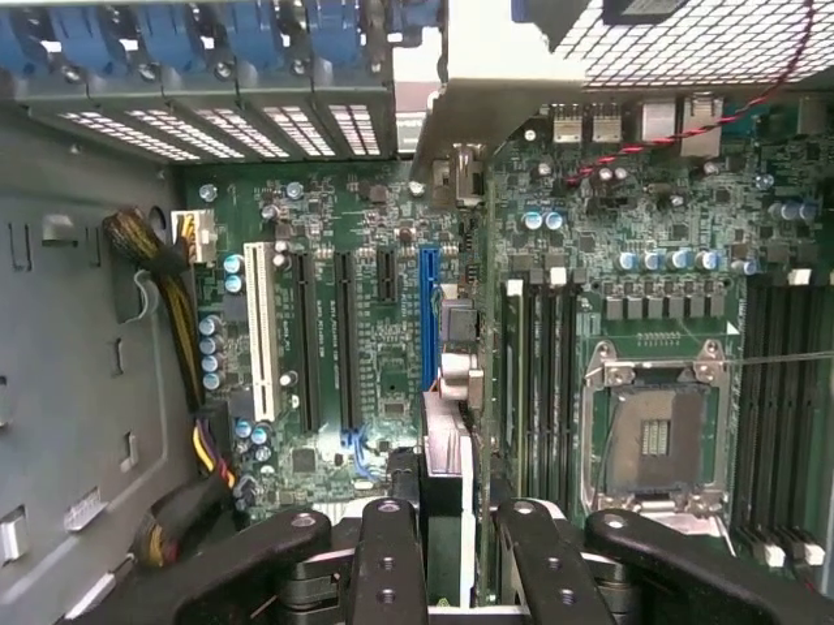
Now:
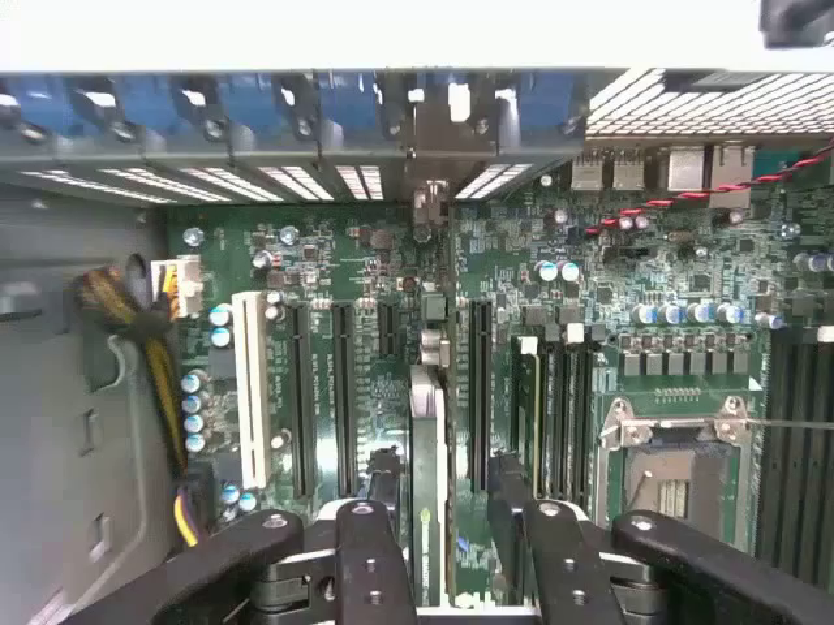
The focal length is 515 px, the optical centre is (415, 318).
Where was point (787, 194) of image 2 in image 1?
[761, 147]
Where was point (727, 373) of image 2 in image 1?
[705, 316]
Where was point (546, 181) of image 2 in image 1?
[530, 136]
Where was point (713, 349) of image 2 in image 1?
[691, 295]
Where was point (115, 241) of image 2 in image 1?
[139, 191]
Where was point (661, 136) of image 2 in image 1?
[632, 87]
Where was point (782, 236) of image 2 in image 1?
[757, 187]
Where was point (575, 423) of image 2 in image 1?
[561, 365]
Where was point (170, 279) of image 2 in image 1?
[187, 226]
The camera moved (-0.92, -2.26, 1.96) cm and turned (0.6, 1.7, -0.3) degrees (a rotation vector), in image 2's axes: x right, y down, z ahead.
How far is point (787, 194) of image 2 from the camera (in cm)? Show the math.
Match in image 1: (761, 147)
Lens distortion: small
With the camera's turn undone = (761, 147) rotated by (-0.6, -1.7, 0.3) degrees = (739, 158)
Shift in x = 739 - 787 = -48 px
Pixels from centre = 739 - 415 = 324 px
Depth = (focal length * move right - pixels from centre * move ahead) / shift = (515 * (-0.92) - 324 * 1.96) / (-48) = (-473.8 - 635.04) / (-48) = -1108.84 / (-48) = 23.1 cm
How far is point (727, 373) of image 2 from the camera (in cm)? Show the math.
Match in image 1: (705, 316)
Lens distortion: small
With the camera's turn undone = (705, 316) rotated by (-0.6, -1.7, 0.3) degrees = (685, 323)
Shift in y = 323 - 373 = -50 px
Pixels from centre = 323 - 318 = 5 px
Depth = (focal length * move down - pixels from centre * move ahead) / shift = (515 * (-2.26) - 5 * 1.96) / (-50) = (-1163.9 - 9.8) / (-50) = -1173.7 / (-50) = 23.5 cm
